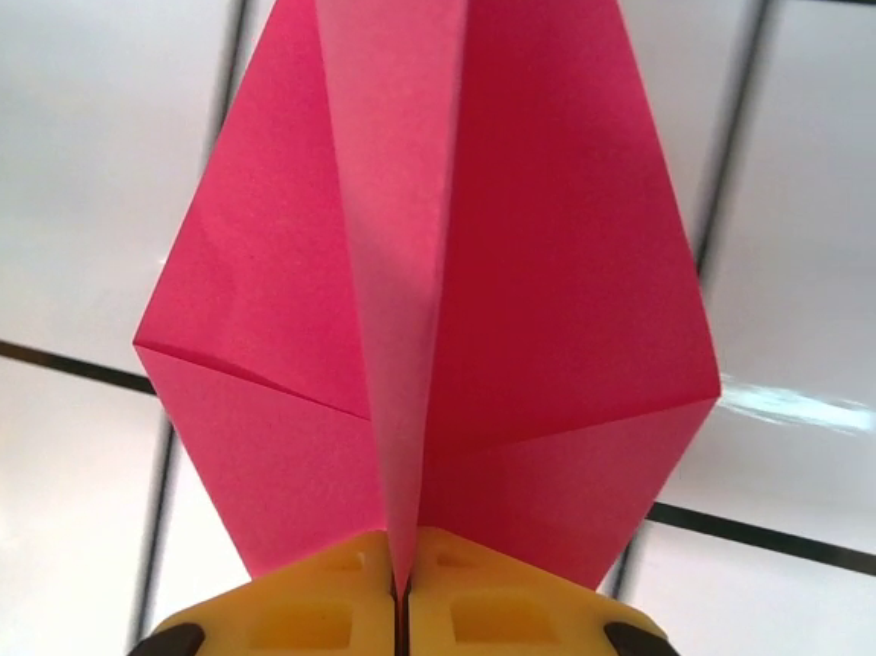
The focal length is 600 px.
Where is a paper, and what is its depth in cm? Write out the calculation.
Position in the image: (438, 165)
Edge pixels: (163, 277), (693, 277)
Size in the image = 693 - 163 = 530 px
Real size ≈ 8.5 cm
Distance = focal length · real size / size in the image = 600 · 8.5 / 530 = 9.6 cm
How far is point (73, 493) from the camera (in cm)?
14.1
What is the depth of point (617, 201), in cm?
9.3
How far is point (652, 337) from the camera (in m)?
0.094
